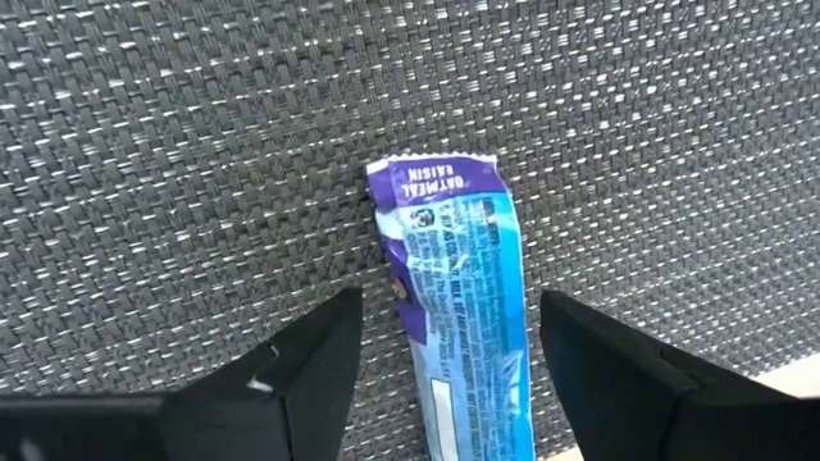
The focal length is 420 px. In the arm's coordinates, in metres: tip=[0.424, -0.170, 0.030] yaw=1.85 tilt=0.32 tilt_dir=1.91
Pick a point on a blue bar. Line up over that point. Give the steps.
Blue bar: at (464, 295)
Going straight down, the gripper lands at: (451, 306)
Gap right in the picture: about -0.003 m
Gap up in the picture: about 0.010 m
Picture right, in the arm's axes = (cos(yaw), sin(yaw)) = (cos(1.85), sin(1.85)) = (-0.276, 0.961)
Picture up, in the arm's axes = (-sin(yaw), cos(yaw)) = (-0.961, -0.276)
Move = gap right * picture right + gap up * picture up = -0.003 * (-0.276, 0.961) + 0.010 * (-0.961, -0.276) = (-0.009, -0.006) m
New position = tip + move = (0.424, -0.170) + (-0.009, -0.006) = (0.415, -0.176) m
Length of the move = sqrt((-0.009)^2 + (-0.006)^2) = 0.011 m
Lined up to begin with (within 0.02 m)? 0.011 < 0.02, so yes
